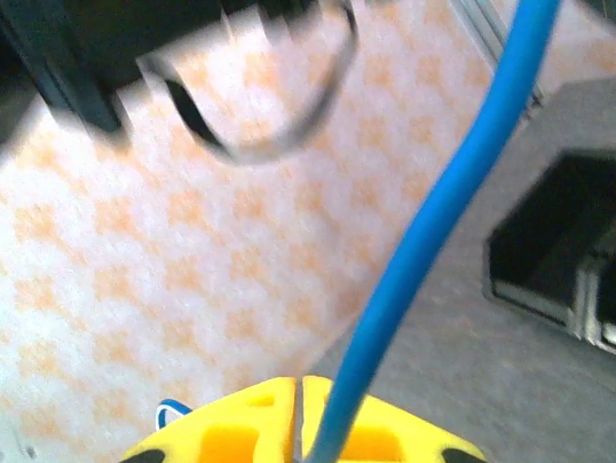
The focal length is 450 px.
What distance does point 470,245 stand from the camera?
61.0cm

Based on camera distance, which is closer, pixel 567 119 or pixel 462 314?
pixel 462 314

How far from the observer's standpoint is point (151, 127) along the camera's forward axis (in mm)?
591

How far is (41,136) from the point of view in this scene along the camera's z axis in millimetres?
549

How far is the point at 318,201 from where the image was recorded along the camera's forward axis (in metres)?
0.699

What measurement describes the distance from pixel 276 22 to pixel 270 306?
0.605 m

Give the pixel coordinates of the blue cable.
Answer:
[445, 189]

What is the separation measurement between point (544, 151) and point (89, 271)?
0.655m

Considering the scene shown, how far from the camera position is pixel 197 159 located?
2.039 feet

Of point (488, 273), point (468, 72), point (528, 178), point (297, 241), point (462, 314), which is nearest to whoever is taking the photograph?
point (488, 273)

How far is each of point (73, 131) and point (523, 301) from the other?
1.837 ft

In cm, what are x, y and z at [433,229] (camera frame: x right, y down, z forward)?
(1.3, 0.0, 4.6)

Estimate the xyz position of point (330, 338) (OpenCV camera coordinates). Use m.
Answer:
(0.037, 0.179, 0.749)

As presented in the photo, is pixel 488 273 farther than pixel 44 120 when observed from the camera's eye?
No

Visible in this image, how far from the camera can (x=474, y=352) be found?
1.595ft

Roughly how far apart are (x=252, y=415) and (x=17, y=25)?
0.371 feet

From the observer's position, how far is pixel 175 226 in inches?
24.76

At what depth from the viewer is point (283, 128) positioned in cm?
65.7
